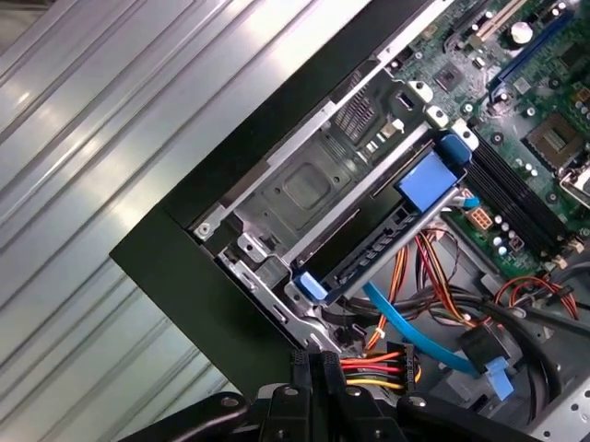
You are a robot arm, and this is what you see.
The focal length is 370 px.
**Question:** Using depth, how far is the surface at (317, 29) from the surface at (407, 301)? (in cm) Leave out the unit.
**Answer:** 27.0

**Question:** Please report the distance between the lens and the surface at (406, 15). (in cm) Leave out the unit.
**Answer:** 18.0

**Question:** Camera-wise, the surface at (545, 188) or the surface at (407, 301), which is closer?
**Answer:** surface at (407, 301)

